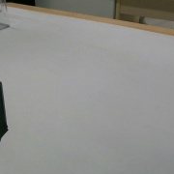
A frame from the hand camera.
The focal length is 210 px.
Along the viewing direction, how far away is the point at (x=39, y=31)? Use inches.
I'd say 16.8 in.
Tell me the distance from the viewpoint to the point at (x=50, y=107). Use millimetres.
Estimated at 236 mm.
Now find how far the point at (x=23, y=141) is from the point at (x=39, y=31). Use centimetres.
Straight line: 28.6 cm.
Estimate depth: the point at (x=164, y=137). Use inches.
Roughly 7.9 in from the viewpoint.
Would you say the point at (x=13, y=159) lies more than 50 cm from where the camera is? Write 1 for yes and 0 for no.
0
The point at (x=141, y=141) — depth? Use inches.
7.8 in or so.
